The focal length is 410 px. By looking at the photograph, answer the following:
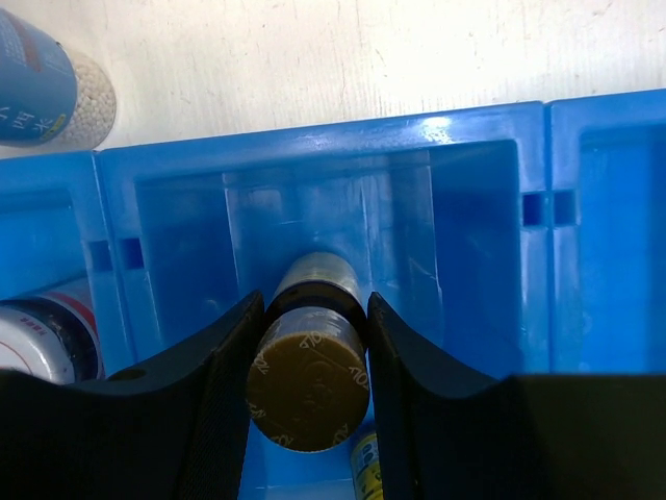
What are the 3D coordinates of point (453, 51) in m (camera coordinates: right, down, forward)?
(0.070, -0.119, 0.235)

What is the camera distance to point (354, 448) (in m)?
0.256

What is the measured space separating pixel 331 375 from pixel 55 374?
5.18 inches

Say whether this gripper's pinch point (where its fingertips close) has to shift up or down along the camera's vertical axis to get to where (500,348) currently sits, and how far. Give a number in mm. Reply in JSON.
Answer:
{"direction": "down", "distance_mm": 21}

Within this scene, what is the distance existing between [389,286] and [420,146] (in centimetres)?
13.0

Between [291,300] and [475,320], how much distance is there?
10.8 cm

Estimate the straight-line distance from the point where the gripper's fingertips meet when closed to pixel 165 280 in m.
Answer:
0.057

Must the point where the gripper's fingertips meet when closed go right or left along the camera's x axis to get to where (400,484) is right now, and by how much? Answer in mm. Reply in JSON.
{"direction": "right", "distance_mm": 20}

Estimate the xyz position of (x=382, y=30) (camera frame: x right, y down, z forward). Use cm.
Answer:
(2.8, -12.9, 23.2)

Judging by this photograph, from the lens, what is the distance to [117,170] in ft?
0.444

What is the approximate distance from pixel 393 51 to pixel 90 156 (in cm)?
17.5

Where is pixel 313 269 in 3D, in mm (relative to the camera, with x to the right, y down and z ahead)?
(-8, 5, 167)

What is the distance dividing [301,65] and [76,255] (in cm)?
17.9

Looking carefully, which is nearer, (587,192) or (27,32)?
(27,32)

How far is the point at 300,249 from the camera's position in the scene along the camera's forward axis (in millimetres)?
250

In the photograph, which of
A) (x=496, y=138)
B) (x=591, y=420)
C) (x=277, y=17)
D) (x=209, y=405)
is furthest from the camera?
(x=277, y=17)

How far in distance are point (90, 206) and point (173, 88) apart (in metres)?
0.129

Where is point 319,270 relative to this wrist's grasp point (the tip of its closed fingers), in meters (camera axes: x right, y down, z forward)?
(0.001, -0.011, 0.014)

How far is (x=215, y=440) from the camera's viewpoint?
0.270 feet

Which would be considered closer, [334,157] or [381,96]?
[334,157]

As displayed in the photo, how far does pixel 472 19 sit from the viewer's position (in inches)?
9.13

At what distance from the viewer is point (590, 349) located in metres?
0.263

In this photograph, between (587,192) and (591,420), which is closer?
(591,420)

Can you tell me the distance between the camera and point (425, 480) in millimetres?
65

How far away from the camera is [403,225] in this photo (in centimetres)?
24.6

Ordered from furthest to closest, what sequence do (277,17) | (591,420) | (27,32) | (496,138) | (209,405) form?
1. (277,17)
2. (27,32)
3. (496,138)
4. (209,405)
5. (591,420)

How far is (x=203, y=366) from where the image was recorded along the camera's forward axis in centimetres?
8.1
